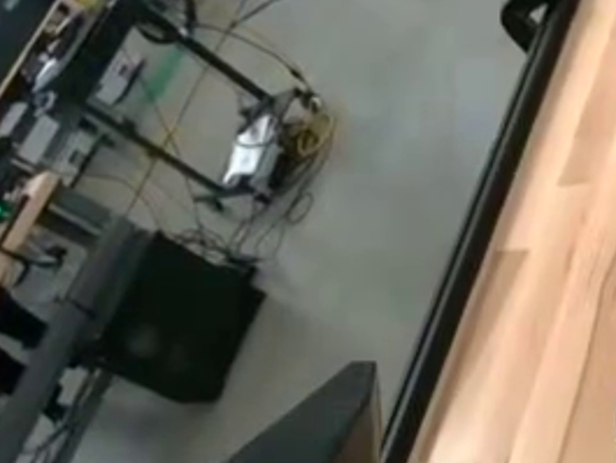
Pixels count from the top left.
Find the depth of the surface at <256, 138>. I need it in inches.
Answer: around 156.9 inches
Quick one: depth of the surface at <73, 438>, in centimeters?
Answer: around 354.6 centimeters
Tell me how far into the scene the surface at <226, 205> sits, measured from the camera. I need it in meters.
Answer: around 4.241 meters
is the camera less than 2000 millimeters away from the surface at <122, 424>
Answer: no
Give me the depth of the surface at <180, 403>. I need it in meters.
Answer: around 3.545 meters
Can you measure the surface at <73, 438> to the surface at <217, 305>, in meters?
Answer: around 0.958 meters
